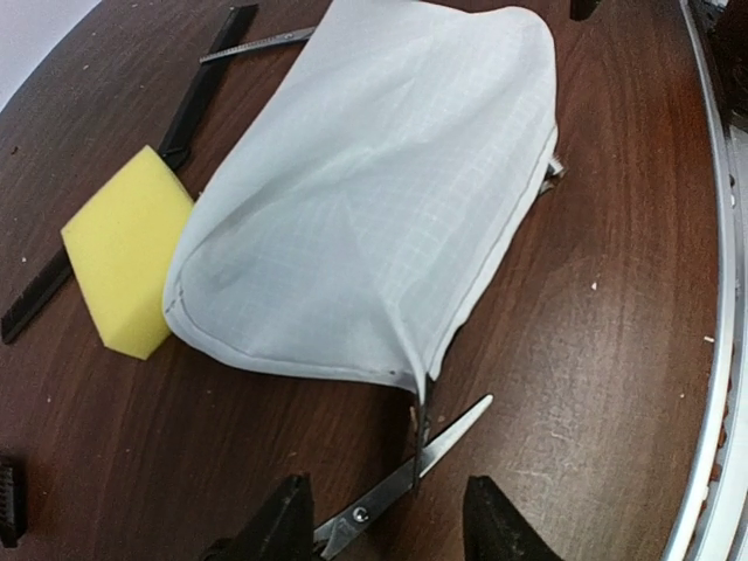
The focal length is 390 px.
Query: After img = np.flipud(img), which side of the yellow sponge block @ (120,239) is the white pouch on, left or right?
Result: Right
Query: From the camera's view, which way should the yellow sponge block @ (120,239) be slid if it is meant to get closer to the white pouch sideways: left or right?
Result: Right
